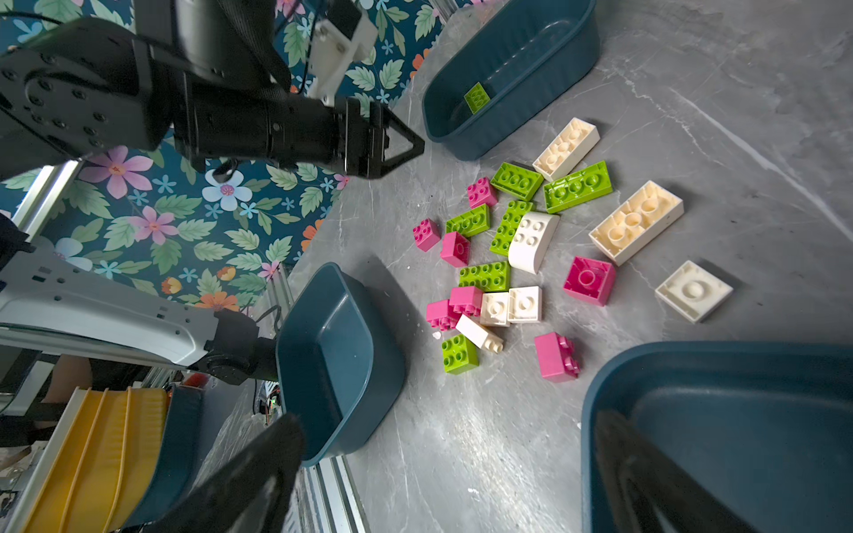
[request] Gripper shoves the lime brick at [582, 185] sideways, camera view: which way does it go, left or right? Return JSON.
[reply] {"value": "right"}
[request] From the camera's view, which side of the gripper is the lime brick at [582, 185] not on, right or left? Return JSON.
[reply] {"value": "left"}
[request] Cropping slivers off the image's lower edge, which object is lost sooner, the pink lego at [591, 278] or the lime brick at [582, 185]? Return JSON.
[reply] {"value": "the pink lego"}
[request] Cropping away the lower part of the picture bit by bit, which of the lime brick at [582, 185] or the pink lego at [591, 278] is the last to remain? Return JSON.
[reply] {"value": "the lime brick"}
